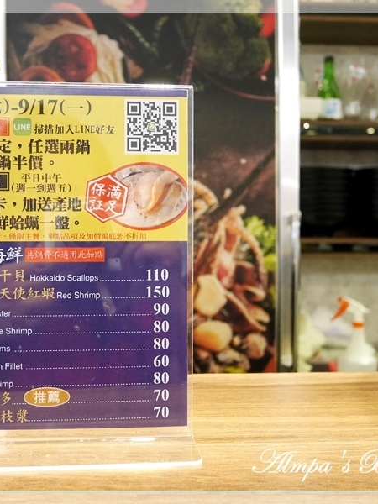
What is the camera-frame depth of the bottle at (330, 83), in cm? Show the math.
Opposite edges: (326, 56), (335, 119)
Physical size across the view ≈ 20.8 cm
Size in pixels = √((335 − 326)² + (119 − 56)²) = 64 px
Focal length ≈ 470 px
Distance = focal length × physical size / size in pixels = 470 × 20.8 / 64 = 152.8 cm
